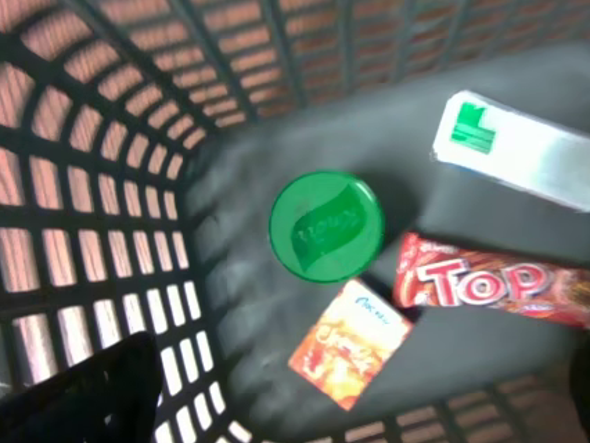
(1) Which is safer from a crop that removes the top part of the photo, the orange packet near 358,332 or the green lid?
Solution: The orange packet.
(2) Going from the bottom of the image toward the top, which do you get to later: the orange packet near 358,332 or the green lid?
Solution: The green lid.
